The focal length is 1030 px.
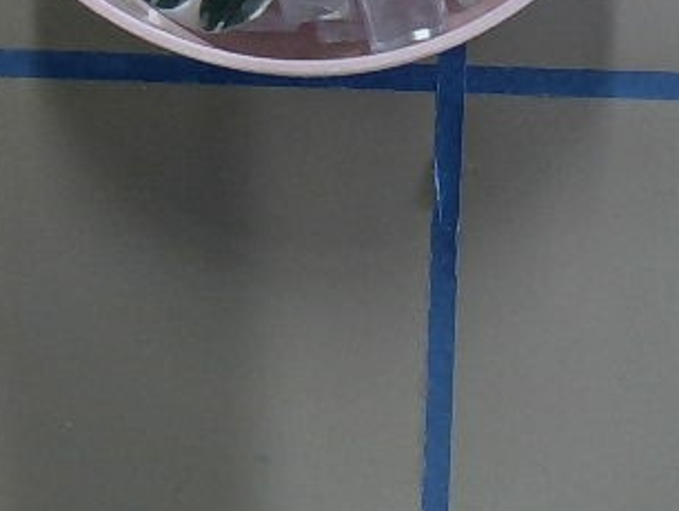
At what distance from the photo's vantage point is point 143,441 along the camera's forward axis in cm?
37.5

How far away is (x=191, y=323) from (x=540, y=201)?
133 mm

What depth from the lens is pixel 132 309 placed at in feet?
1.233

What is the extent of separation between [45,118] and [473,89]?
15.4 centimetres

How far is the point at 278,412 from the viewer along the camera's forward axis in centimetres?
37.2

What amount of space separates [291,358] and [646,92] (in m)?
0.160

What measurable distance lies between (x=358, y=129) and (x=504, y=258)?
70 mm

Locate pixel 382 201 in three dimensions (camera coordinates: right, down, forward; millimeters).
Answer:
(16, -20, 371)

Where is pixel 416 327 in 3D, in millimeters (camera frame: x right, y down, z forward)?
(28, 26, 370)

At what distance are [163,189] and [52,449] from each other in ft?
0.335

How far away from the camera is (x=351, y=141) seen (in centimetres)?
37.2

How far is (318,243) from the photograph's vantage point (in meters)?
0.372

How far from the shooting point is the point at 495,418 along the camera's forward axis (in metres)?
0.368

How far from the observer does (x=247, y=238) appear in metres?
0.374

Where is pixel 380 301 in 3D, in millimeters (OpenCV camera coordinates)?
(15, 16, 371)

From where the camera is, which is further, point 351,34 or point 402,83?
point 402,83

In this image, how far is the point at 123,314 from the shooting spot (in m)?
0.376

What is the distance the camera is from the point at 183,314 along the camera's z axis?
1.230 feet

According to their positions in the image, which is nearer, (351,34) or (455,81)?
(351,34)

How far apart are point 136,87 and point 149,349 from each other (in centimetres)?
9.4
